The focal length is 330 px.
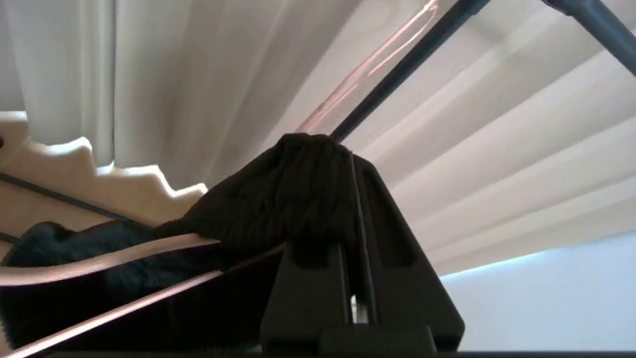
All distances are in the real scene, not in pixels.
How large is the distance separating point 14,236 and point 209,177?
0.597 metres

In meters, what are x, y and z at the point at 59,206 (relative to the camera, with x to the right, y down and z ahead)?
(-0.858, 0.090, 1.046)

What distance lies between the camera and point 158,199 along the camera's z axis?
123.9 cm

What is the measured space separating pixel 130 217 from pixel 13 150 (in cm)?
42.6

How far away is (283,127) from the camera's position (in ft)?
2.906

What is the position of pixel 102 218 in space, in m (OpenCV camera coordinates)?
(-0.746, 0.135, 1.096)

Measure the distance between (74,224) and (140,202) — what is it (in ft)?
0.707

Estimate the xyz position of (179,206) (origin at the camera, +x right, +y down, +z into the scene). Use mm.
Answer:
(-549, 107, 1268)

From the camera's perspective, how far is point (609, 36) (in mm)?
366

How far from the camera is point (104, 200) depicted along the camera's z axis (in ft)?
3.712

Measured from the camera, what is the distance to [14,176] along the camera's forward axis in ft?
3.338

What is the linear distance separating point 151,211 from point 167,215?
0.193 feet

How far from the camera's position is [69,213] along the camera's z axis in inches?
41.44

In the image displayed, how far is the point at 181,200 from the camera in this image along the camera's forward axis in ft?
4.219

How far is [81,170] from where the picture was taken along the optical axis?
113.5 centimetres

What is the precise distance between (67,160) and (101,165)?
0.105 meters

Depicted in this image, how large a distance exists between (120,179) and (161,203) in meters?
0.171

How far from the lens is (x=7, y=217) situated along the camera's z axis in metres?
0.962
